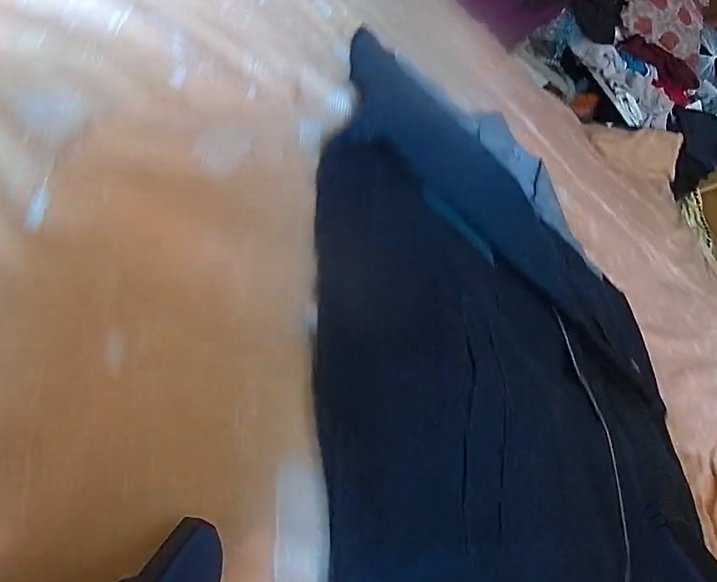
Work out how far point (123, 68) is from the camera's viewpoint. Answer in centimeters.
18.6 cm
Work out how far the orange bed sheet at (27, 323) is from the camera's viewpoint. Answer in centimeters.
11.0 cm
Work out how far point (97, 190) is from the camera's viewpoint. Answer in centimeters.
14.8 cm
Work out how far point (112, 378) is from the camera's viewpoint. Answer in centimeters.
12.2 cm
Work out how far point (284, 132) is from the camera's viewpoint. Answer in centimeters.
25.3 cm
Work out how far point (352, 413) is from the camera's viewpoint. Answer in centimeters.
18.1 cm
